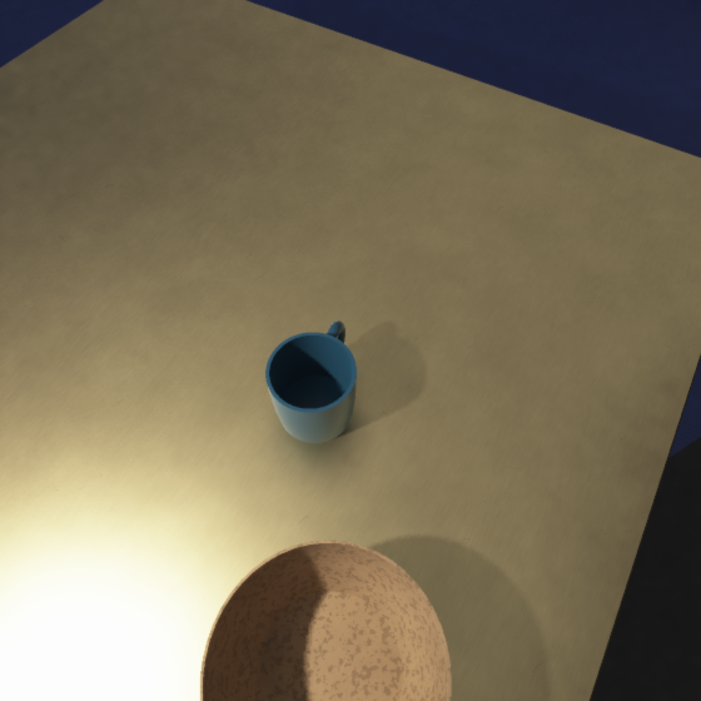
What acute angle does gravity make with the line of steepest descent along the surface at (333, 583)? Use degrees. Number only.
27

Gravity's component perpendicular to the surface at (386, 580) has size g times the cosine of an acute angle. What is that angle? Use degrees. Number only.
76

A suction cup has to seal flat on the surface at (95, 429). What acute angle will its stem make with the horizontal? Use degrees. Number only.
90

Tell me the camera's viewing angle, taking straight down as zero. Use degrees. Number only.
30

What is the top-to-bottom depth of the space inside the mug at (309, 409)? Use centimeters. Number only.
7

